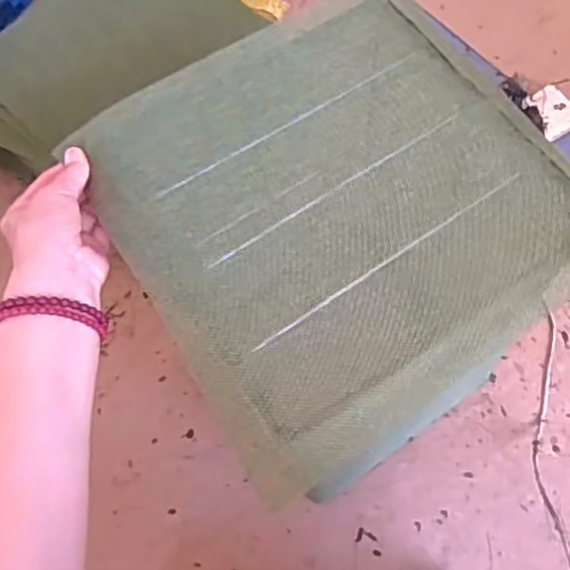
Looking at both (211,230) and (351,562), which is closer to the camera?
(211,230)

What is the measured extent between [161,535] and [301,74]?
0.558m

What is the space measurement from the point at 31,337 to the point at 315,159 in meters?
0.226

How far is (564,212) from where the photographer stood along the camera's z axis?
0.436 m

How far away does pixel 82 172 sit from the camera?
1.650 ft

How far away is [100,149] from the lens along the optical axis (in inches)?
19.99

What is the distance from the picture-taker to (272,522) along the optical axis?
2.539 ft

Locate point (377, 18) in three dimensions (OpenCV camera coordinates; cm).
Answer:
(7.7, -21.8, 52.7)

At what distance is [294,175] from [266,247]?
0.062 meters

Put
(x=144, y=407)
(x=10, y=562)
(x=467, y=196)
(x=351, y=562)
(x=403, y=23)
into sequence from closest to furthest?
(x=10, y=562)
(x=467, y=196)
(x=403, y=23)
(x=351, y=562)
(x=144, y=407)

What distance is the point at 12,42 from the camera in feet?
2.932

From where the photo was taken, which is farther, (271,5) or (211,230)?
(271,5)

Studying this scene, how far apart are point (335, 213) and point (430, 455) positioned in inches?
17.15

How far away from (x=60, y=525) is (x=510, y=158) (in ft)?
1.204

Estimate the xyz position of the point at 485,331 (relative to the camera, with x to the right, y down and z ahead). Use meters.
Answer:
(0.132, 0.030, 0.417)

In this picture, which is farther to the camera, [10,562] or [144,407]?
[144,407]

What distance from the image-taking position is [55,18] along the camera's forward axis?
2.924 ft

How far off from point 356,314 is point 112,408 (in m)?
0.515

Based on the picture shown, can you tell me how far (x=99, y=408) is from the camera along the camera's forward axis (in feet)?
2.823

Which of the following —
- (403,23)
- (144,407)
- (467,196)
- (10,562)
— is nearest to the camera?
(10,562)

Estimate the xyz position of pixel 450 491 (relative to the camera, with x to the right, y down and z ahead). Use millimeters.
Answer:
(198, 245, 768)

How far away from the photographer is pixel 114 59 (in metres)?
0.860

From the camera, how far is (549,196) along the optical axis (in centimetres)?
44.3
